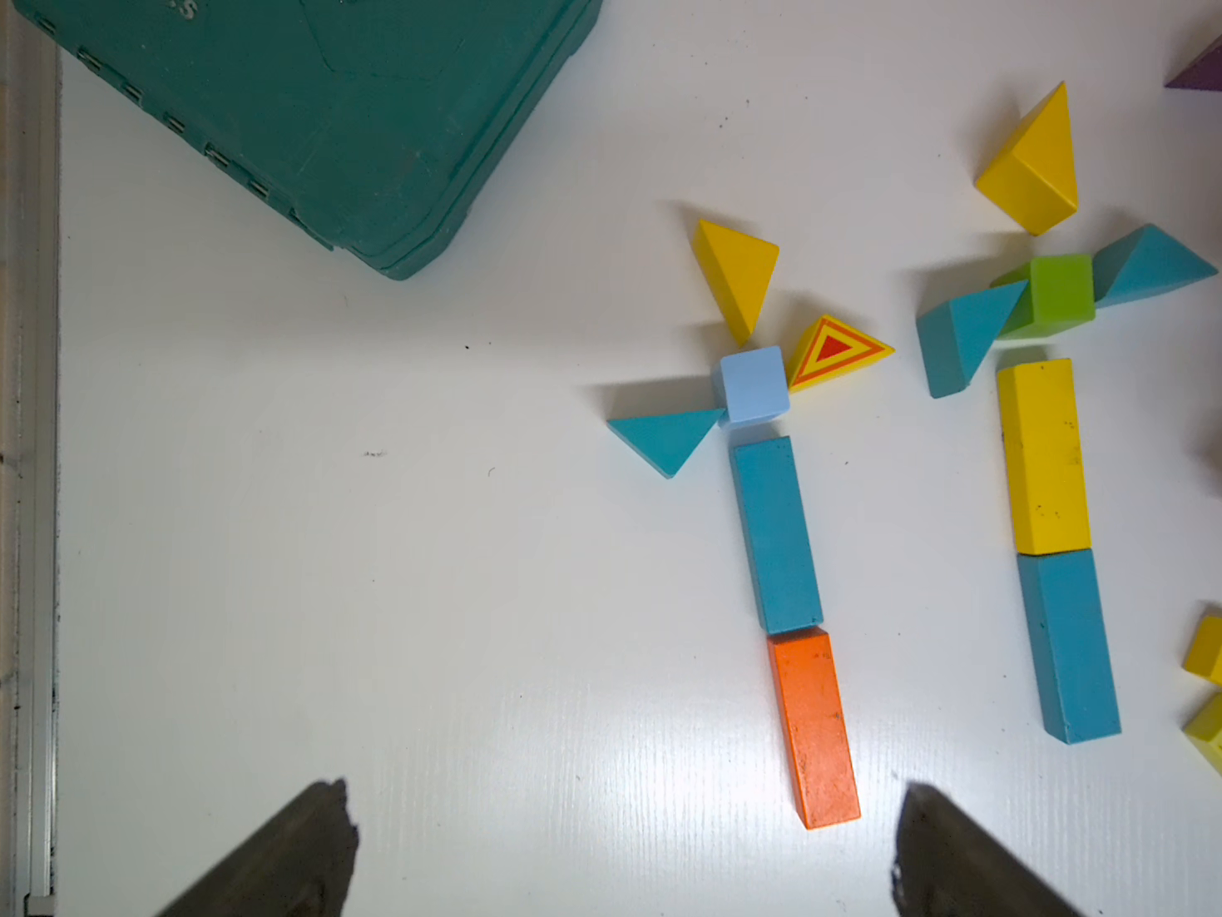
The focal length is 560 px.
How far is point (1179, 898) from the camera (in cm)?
29.4
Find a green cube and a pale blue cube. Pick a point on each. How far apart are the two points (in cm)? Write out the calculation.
Green cube: pixel (1060, 290), depth ≈ 26.5 cm
Pale blue cube: pixel (753, 386), depth ≈ 26.4 cm
Gap across the image ≈ 15.2 cm
Depth gap = 26.5 - 26.4 = 0.1 cm
Total distance = sqrt(gap across the image^2 + depth gap^2) = sqrt(15.2^2 + 0.1^2) = 15.2 cm
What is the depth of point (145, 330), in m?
0.293
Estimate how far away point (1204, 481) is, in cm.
29.6
